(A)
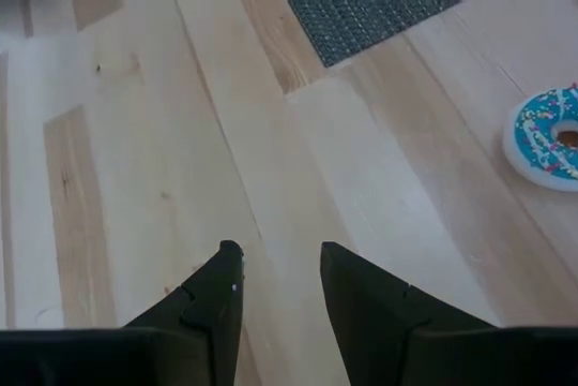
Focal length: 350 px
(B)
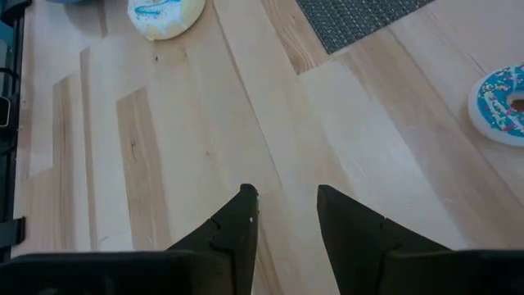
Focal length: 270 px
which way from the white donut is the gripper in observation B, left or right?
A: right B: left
A
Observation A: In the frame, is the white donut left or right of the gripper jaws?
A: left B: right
B
